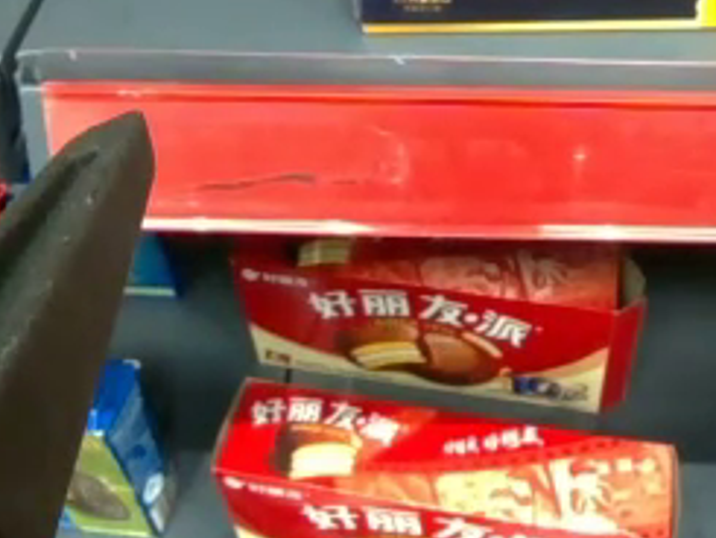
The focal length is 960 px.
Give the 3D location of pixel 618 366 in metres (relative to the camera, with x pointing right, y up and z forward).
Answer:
(0.170, -0.064, 0.618)

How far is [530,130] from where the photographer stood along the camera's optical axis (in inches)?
9.87

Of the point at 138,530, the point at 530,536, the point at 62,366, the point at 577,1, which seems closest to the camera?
the point at 62,366

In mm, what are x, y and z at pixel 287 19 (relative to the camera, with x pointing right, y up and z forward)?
(-19, 71, 267)

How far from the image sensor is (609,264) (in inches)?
22.82

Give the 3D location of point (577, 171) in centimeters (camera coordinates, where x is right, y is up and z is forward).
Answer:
(6.0, 2.7, 25.6)

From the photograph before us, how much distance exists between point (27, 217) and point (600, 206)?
0.189 m

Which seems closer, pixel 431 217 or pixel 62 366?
pixel 62 366

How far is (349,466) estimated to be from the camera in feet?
1.730

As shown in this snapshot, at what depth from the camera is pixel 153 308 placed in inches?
28.31

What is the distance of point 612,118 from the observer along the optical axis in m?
0.245

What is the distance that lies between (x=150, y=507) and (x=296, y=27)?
421 millimetres

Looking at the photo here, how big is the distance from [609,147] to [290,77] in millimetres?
88

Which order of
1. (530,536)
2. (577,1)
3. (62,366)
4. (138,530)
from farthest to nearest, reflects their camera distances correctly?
(138,530)
(530,536)
(577,1)
(62,366)

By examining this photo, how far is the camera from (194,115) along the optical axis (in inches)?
10.28

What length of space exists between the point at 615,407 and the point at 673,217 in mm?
415

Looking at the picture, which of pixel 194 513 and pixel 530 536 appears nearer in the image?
pixel 530 536

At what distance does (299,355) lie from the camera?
2.210 feet

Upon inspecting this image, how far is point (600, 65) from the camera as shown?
0.242 meters

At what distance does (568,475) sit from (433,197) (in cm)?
28.9

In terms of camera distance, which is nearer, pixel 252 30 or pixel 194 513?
pixel 252 30

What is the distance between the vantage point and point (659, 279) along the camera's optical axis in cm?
69.8

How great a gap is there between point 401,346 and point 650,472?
0.194m
